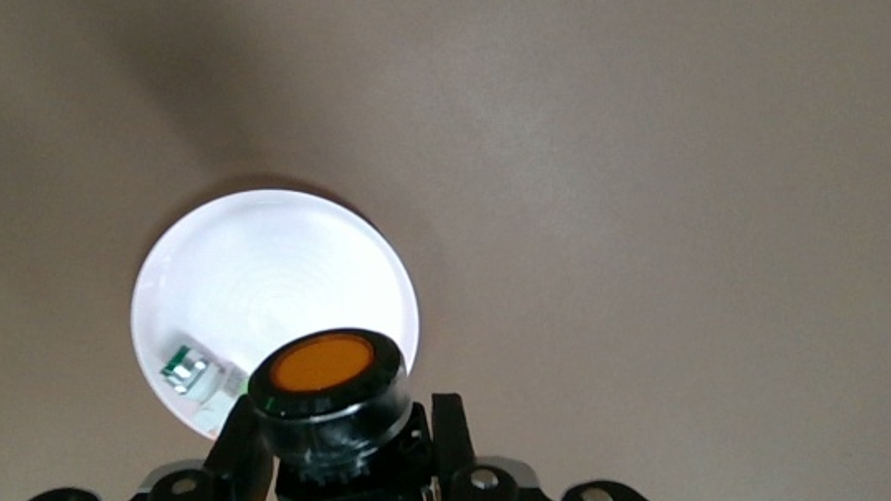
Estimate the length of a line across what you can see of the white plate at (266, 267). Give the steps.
Physical span ≈ 17.9 cm
Edge pixels: (134, 342), (398, 258)
Span in pixels = √((398 - 134)² + (342 - 258)²) = 277 px
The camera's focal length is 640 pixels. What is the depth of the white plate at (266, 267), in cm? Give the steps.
Depth = focal length · physical span / span in pixels = 640 · 17.9 / 277 = 41.4 cm
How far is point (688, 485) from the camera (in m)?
0.47
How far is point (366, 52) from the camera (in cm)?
39.4
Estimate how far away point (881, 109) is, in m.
0.41
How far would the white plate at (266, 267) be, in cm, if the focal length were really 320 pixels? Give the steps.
Depth = focal length · physical span / span in pixels = 320 · 17.9 / 277 = 20.7 cm
